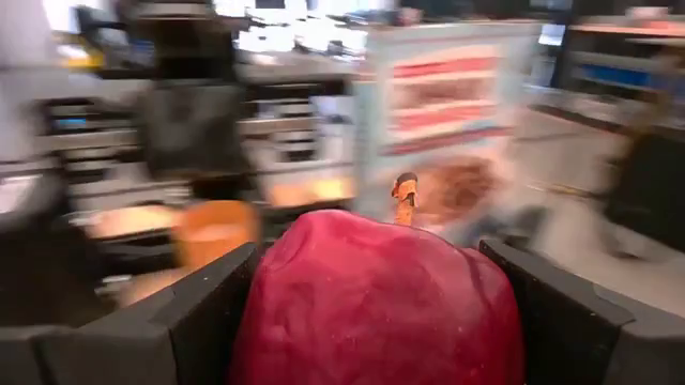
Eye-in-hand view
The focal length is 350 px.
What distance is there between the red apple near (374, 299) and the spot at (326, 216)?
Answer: approx. 21 millimetres
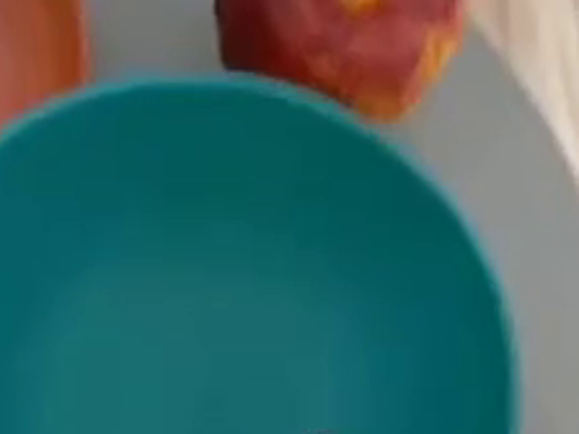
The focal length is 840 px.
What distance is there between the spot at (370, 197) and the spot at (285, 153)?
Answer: approx. 26 millimetres
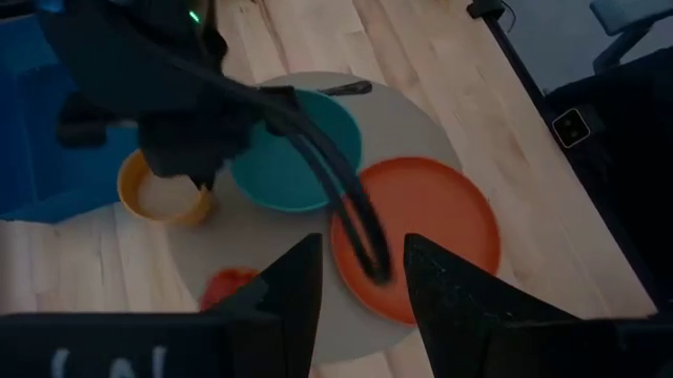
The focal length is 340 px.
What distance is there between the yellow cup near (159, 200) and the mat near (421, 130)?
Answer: approx. 337 millimetres
